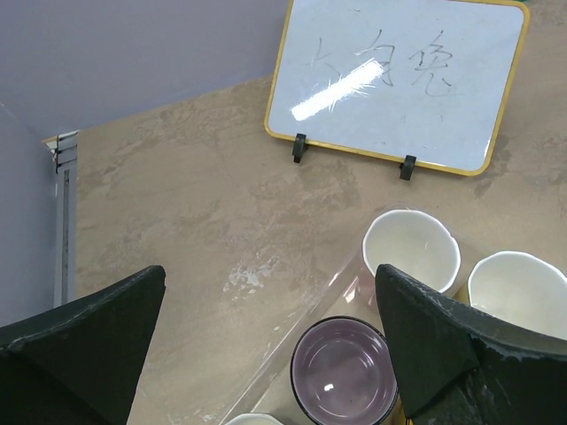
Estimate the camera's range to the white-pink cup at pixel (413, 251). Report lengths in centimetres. 33.9
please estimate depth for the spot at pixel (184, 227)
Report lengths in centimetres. 46.3
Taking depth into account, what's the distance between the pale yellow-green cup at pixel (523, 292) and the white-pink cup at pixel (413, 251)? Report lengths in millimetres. 101
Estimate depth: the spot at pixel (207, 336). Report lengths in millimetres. 390
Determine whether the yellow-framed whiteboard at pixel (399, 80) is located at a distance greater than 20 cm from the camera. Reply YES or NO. YES.
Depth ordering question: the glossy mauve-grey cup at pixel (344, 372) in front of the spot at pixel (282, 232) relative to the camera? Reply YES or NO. YES.
